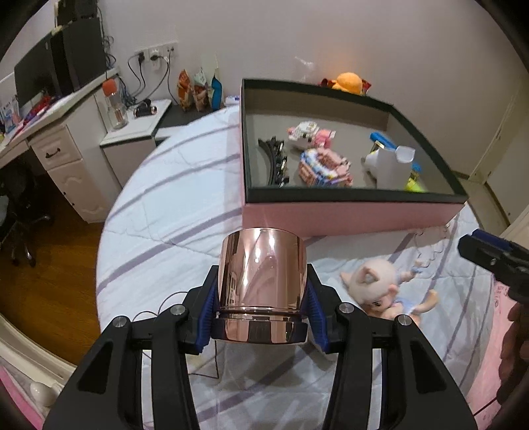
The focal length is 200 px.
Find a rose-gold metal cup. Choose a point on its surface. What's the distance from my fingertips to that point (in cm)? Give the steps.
Where the fingertips would meet: pixel (259, 270), depth ≈ 13.1 cm
Rose-gold metal cup: pixel (263, 263), depth ≈ 8.8 cm
Forward = object depth − fingertip depth = 8.8 − 13.1 = -4.3 cm
Right of the fingertips ≈ 0.2 cm
Down from the fingertips ≈ -1.5 cm
Total distance = √(forward² + right² + down²) = √((-4.3)² + 0.2² + (-1.5)²) = 4.6 cm
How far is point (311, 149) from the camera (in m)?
0.206
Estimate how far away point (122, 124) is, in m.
0.763
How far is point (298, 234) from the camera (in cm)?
16.9
